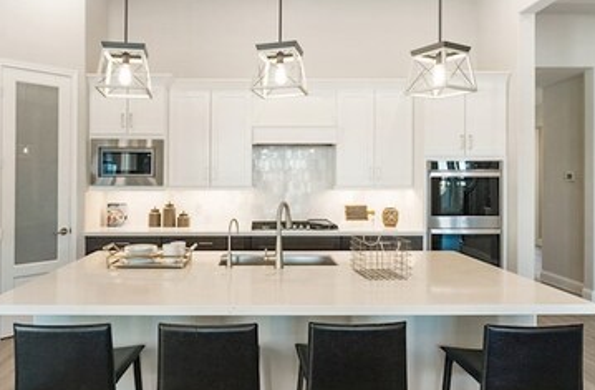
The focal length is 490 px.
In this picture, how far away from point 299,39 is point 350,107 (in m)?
1.08

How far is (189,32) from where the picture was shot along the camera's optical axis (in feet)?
18.0

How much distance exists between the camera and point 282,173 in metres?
5.46

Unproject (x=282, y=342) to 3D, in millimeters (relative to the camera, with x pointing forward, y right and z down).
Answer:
(2548, -87, 764)

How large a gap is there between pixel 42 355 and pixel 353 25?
488cm

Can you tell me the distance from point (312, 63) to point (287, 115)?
86 centimetres

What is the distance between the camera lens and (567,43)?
5.94m

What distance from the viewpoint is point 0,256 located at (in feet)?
13.8

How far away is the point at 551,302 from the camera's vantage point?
2187 mm

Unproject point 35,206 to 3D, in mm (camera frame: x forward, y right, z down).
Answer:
(4432, -2477, 107)

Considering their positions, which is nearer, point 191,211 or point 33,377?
point 33,377

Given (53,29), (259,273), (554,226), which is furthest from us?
(554,226)

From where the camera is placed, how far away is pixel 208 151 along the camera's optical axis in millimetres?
5124

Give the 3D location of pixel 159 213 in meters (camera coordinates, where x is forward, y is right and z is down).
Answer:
(5.23, -1.51, 0.19)

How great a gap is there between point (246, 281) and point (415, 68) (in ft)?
12.5

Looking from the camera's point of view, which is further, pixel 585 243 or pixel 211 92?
pixel 585 243

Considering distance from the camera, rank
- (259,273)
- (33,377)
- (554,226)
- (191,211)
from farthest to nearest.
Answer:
(554,226)
(191,211)
(259,273)
(33,377)

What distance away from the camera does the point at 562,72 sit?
6.23m

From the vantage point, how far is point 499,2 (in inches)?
204

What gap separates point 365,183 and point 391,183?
0.92 feet

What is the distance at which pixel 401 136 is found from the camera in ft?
17.3

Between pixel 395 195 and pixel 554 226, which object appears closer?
pixel 395 195

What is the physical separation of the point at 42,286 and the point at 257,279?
3.47ft
